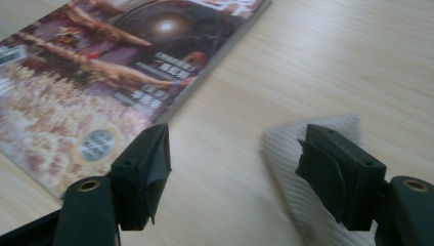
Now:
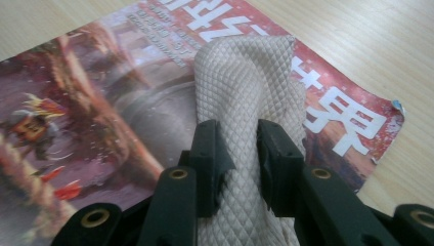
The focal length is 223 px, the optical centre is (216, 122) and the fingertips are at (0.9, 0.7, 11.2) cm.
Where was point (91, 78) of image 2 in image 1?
[91, 15]
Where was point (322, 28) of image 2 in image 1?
out of view
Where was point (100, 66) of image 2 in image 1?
[94, 9]
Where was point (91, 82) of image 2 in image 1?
[91, 17]
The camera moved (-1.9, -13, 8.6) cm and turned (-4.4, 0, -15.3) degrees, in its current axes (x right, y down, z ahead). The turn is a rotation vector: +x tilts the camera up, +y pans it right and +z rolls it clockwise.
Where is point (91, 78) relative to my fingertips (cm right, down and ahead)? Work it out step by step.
In image 1: (91, 15)
Lens distortion: small
With the camera's turn undone = (91, 15) rotated by (4.4, 0, 15.3) degrees = (122, -38)
Disparity in y = -38 − 78 = -116 px
Pixels from centre = -38 − 122 = -160 px
Depth = (focal length × move down − pixels from centre × move ahead) ÷ disparity = (223 × (-13) − (-160) × 8.6) ÷ (-116) = (-2899 − (-1376)) ÷ (-116) = -1523 ÷ (-116) = 13.1 cm
Right of the camera = (x − centre x) × depth ÷ focal length = (91 − 216) × 13.1 ÷ 223 = -7.3 cm
Down from the camera = (y − centre y) × depth ÷ focal length = (78 − 122) × 13.1 ÷ 223 = -2.6 cm
Offset = (right, down, depth) − fingertips = (-7.3, -2.6, 13.1) − (0.9, 0.7, 11.2) = (-8.2, -3.3, 1.9) cm
Between the fingers? no
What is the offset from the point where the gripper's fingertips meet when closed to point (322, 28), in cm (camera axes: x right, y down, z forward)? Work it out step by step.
In image 1: out of view, so can't triangulate
Depth by eye ≈ 18.1 cm
Right of the camera = (x − centre x) × depth ÷ focal length = (322 − 216) × 18.1 ÷ 223 = 8.6 cm
Down from the camera = (y − centre y) × depth ÷ focal length = (28 − 122) × 18.1 ÷ 223 = -7.6 cm
Offset = (right, down, depth) − fingertips = (8.6, -7.6, 18.1) − (0.9, 0.7, 11.2) = (7.7, -8.3, 6.9) cm
Between the fingers? no
